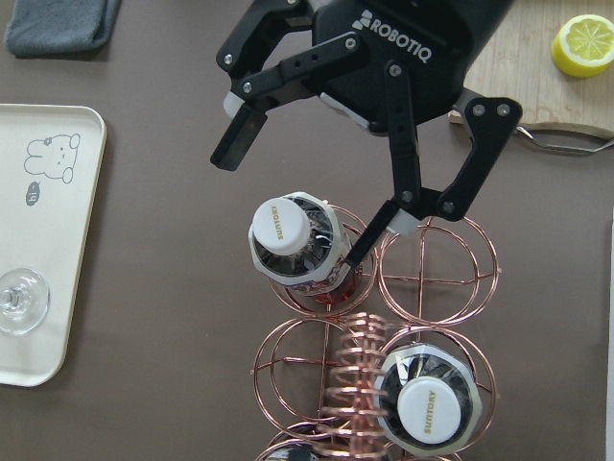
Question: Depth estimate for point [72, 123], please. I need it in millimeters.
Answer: roughly 521 millimeters

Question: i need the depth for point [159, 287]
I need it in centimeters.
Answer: roughly 47.1 centimeters

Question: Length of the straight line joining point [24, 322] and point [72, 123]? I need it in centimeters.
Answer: roughly 22.9 centimeters

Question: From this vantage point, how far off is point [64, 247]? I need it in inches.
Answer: roughly 19.2 inches

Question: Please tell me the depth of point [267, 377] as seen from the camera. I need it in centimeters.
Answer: roughly 44.2 centimeters

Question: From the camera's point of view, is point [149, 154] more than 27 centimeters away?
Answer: yes

